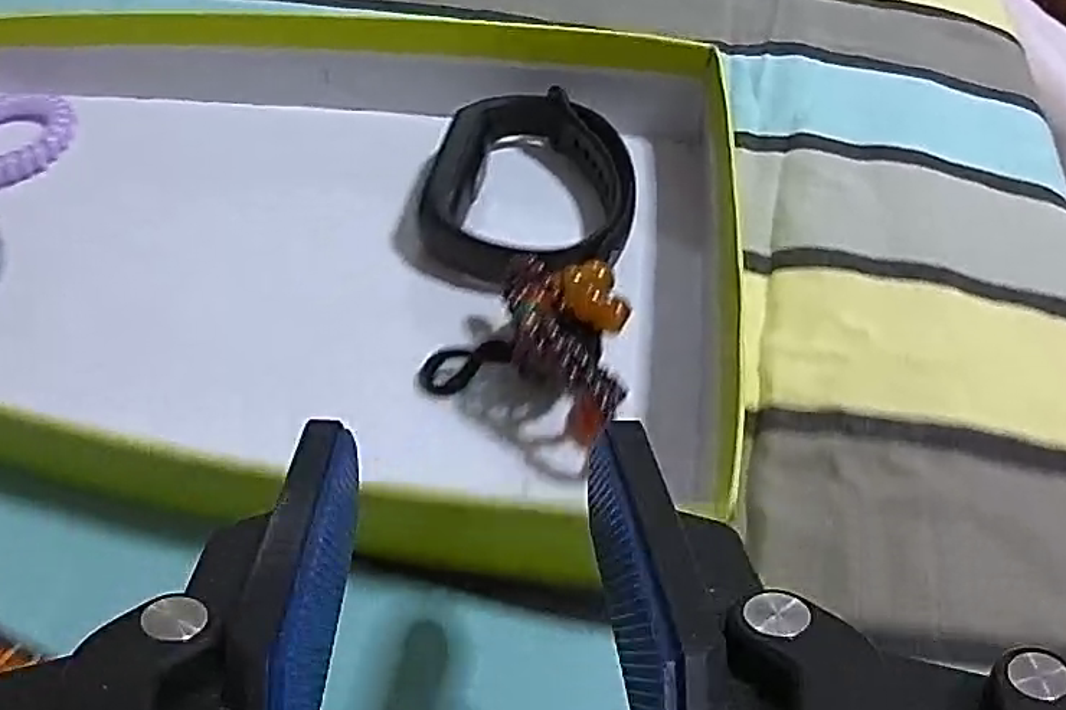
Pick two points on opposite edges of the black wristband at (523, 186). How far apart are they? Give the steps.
Actual span ≈ 5.8 cm
Opposite edges: (417, 210), (631, 163)
Span in pixels = √((631 − 417)² + (210 − 163)²) = 219 px
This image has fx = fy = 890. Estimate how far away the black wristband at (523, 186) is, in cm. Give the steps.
Depth = focal length × actual span / span in pixels = 890 × 5.8 / 219 = 23.6 cm
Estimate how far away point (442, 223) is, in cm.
21.9
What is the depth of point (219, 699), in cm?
7.2
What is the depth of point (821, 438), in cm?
18.2
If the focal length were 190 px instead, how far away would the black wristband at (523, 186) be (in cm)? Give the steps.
Depth = focal length × actual span / span in pixels = 190 × 5.8 / 219 = 5.0 cm
